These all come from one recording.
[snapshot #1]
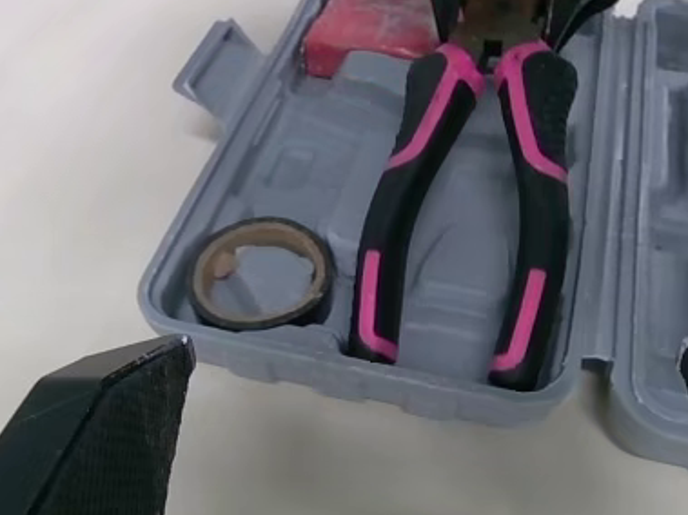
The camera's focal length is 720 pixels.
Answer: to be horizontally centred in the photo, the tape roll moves right.
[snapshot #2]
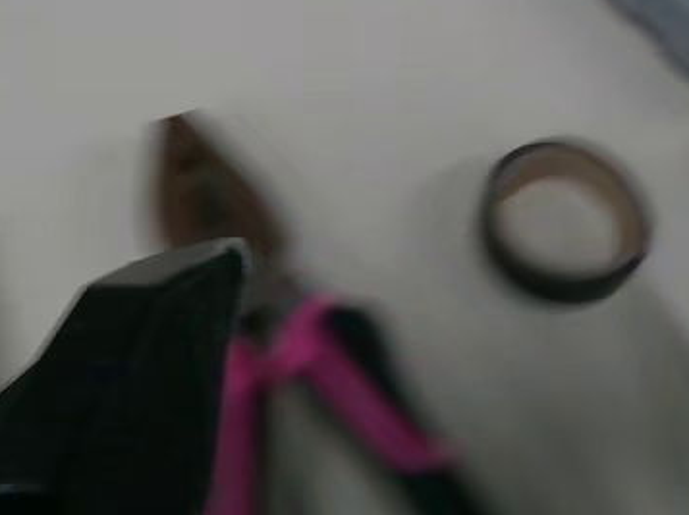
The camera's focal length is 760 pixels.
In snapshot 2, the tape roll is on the right.
